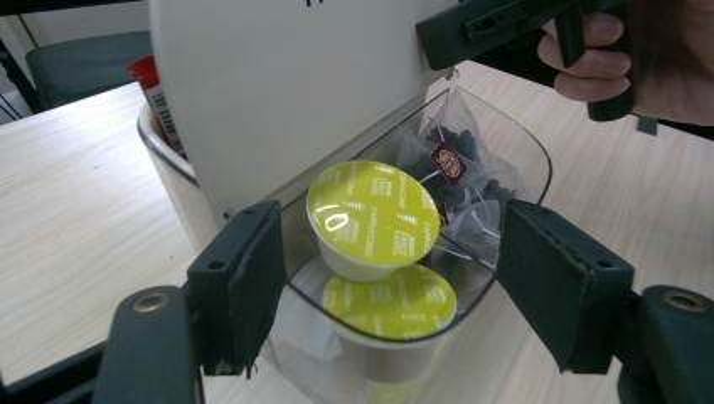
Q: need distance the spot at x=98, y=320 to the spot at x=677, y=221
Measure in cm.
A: 46.1 cm
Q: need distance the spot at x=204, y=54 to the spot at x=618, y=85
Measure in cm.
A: 22.4 cm
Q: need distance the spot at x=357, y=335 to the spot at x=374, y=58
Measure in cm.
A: 11.2 cm
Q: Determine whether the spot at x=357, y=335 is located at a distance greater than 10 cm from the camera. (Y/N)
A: Y
